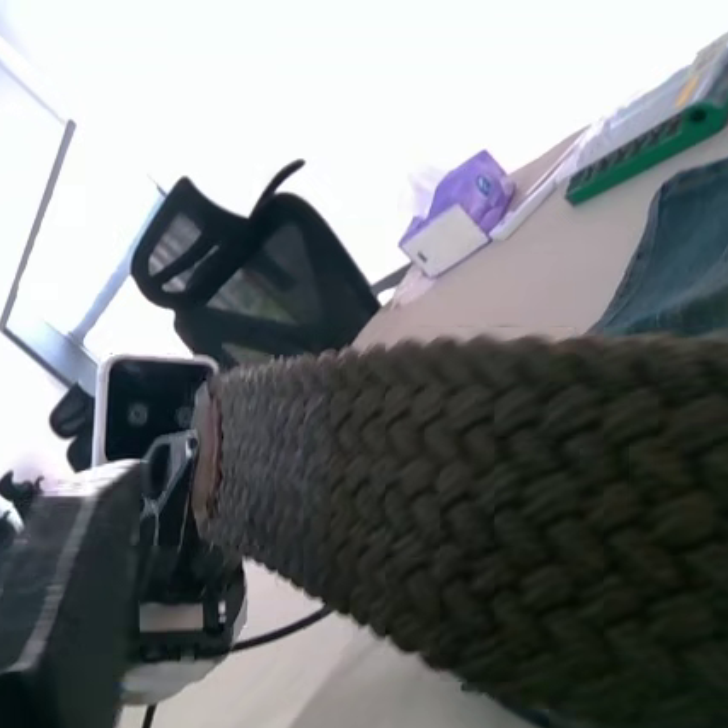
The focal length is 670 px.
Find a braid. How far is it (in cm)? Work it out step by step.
Pixel: (549, 476)
Edge pixels: (507, 341), (507, 703)
Size in the image = 703 - 341 = 362 px
Actual size ≈ 3.8 cm
Depth = focal length * actual size / size in the image = 670 * 3.8 / 362 = 7.0 cm
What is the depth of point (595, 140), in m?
0.615
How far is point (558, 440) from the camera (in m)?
0.067
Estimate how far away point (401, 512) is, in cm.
7.7
